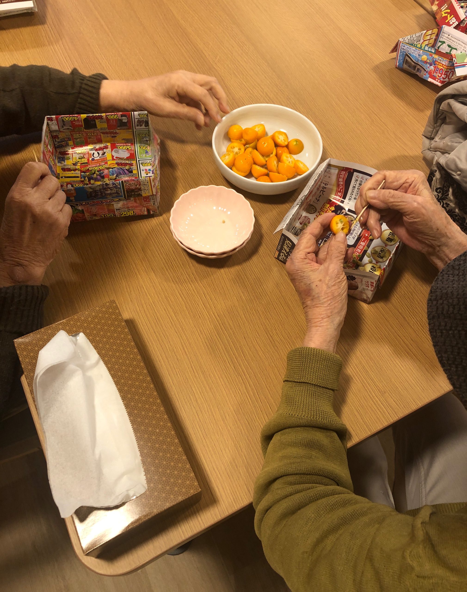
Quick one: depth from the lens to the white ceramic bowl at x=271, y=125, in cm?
Roughly 77.8 cm from the viewpoint.

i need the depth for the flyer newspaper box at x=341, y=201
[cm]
The flyer newspaper box at x=341, y=201 sits about 73.9 cm away.

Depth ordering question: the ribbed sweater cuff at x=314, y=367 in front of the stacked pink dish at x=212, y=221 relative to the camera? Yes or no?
yes

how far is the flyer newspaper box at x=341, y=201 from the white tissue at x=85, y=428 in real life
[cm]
That's roughly 46.2 cm.

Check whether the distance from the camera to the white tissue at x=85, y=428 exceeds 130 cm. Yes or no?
no

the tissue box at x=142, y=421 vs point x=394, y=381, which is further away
That would be point x=394, y=381.

